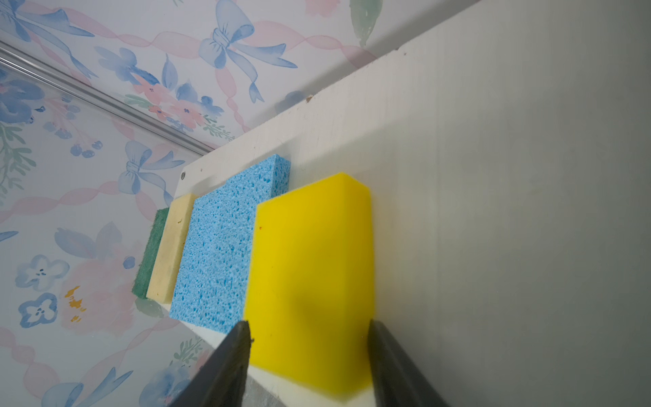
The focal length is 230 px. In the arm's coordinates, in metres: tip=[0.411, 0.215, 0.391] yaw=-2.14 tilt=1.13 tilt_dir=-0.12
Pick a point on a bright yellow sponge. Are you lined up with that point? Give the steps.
Bright yellow sponge: at (308, 308)
Going straight down, the gripper lands at: (310, 333)
Offset right in the image ≈ 0.000 m
Offset up in the image ≈ 0.009 m
Image right, in the arm's axes = (cos(yaw), sin(yaw)) = (cos(-2.14), sin(-2.14)) = (-0.539, -0.842)
Image up, in the arm's axes = (-sin(yaw), cos(yaw)) = (0.842, -0.539)
Move = offset right × image right + offset up × image up = 0.000 × (-0.539, -0.842) + 0.009 × (0.842, -0.539) = (0.008, -0.005) m
Target = tip + move = (0.411, 0.215) + (0.008, -0.005) = (0.419, 0.210) m
Length of the move = √(0.008² + (-0.005)²) = 0.009 m
Lined up (within 0.02 m)? 0.009 < 0.02, so yes
